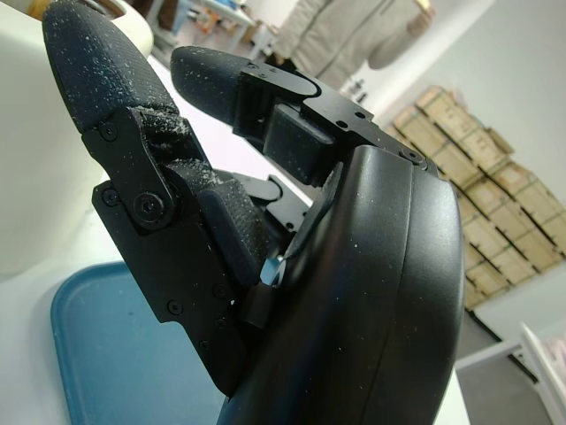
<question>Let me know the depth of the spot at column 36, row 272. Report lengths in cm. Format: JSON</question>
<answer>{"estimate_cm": 20.6}</answer>
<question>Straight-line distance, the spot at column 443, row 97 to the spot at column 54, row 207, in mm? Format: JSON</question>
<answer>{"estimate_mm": 3159}</answer>
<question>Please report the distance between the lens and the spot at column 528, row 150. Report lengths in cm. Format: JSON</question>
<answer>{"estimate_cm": 251.0}</answer>
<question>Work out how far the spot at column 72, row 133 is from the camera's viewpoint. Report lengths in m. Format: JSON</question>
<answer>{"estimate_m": 0.148}</answer>
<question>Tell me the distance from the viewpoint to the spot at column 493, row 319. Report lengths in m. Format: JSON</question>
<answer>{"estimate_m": 3.127}</answer>
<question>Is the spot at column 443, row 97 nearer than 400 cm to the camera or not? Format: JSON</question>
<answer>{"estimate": true}</answer>
